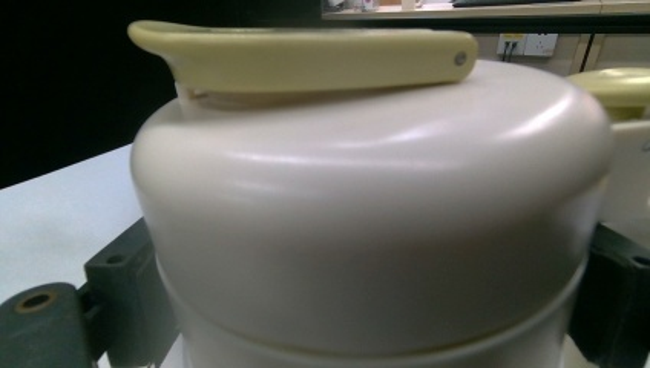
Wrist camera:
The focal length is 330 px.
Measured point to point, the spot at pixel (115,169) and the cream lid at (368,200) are 413 mm apart.
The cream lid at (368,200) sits 41 mm from the camera.
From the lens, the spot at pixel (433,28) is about 1251 mm away.
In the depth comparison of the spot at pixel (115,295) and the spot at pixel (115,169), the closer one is the spot at pixel (115,295).
